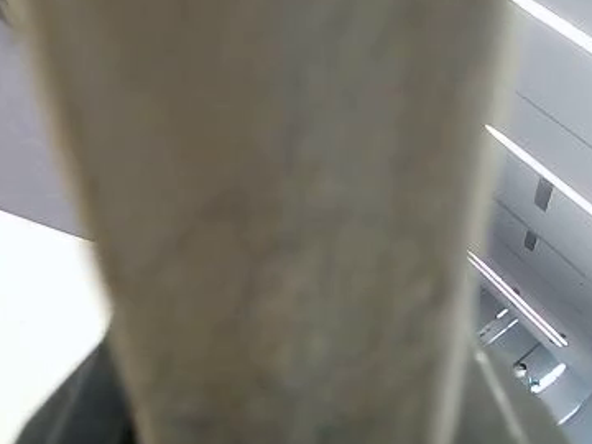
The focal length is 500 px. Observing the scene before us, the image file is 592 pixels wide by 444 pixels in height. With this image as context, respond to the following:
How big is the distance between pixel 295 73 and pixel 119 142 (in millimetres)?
17

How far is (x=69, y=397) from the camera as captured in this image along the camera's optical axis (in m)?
0.058

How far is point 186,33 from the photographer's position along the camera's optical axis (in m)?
0.042

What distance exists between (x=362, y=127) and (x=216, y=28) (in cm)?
1.5

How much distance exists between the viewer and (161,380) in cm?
5.1

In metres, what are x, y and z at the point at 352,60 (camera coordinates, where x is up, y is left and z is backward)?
(0.013, -0.005, -0.043)

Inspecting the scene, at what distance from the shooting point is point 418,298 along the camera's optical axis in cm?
5.0

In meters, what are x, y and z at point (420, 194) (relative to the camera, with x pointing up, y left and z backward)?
(0.002, -0.011, -0.047)

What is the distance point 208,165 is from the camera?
0.044 m

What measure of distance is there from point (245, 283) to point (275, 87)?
0.018 meters

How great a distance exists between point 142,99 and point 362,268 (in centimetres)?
2.6

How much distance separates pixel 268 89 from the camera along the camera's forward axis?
0.141 feet

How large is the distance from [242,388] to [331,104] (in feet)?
0.098

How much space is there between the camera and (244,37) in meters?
0.042

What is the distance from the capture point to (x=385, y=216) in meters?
0.047

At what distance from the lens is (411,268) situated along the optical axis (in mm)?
49

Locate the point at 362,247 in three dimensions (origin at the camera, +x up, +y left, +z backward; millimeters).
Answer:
(-2, -6, -48)
